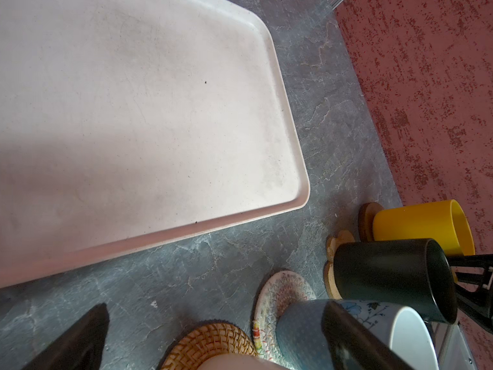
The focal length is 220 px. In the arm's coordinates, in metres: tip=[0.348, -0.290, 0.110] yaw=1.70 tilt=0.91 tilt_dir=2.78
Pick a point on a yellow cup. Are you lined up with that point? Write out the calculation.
Yellow cup: at (420, 222)
Going straight down, the gripper lands at: (148, 293)
Gap right in the image ≈ 0.357 m
Gap up in the image ≈ 0.070 m
Image right, in the arm's axes = (cos(yaw), sin(yaw)) = (cos(1.70), sin(1.70)) = (-0.129, 0.992)
Image up, in the arm's axes = (-sin(yaw), cos(yaw)) = (-0.992, -0.129)
Move = gap right · image right + gap up · image up = 0.357 · (-0.129, 0.992) + 0.070 · (-0.992, -0.129) = (-0.115, 0.345) m
Goal = tip + move = (0.348, -0.290) + (-0.115, 0.345) = (0.233, 0.055) m
Distance to move = √((-0.115)² + 0.345²) = 0.364 m
Lined up (within 0.02 m)? 0.364 ≥ 0.02, so no
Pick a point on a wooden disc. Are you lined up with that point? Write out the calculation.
Wooden disc: at (365, 219)
Going straight down, the gripper lands at: (148, 293)
Gap right in the image ≈ 0.354 m
Gap up in the image ≈ 0.084 m
Image right, in the arm's axes = (cos(yaw), sin(yaw)) = (cos(1.70), sin(1.70)) = (-0.129, 0.992)
Image up, in the arm's axes = (-sin(yaw), cos(yaw)) = (-0.992, -0.129)
Move = gap right · image right + gap up · image up = 0.354 · (-0.129, 0.992) + 0.084 · (-0.992, -0.129) = (-0.129, 0.340) m
Goal = tip + move = (0.348, -0.290) + (-0.129, 0.340) = (0.219, 0.050) m
Distance to move = √((-0.129)² + 0.340²) = 0.364 m
Lined up (within 0.02 m)? 0.364 ≥ 0.02, so no
